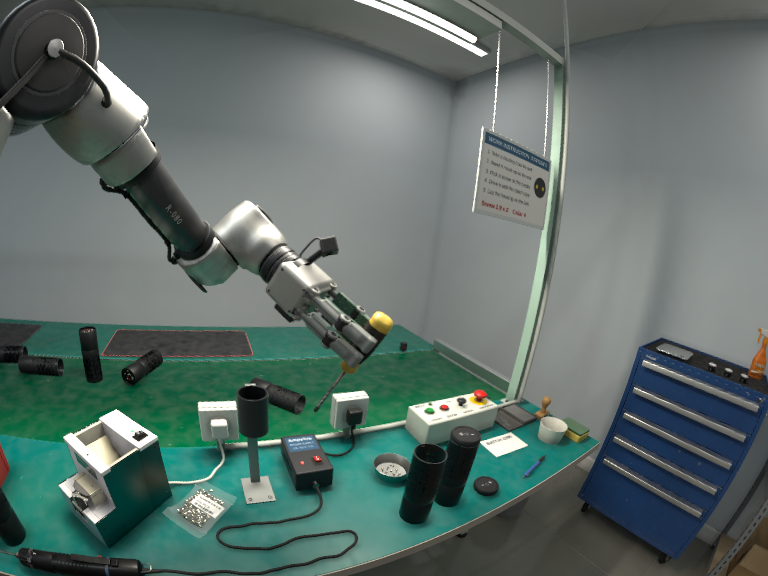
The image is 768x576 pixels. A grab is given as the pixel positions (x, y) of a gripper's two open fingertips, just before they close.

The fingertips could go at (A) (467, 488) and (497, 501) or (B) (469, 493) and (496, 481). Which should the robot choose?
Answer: B

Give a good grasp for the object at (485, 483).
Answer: [[468, 483], [501, 493]]

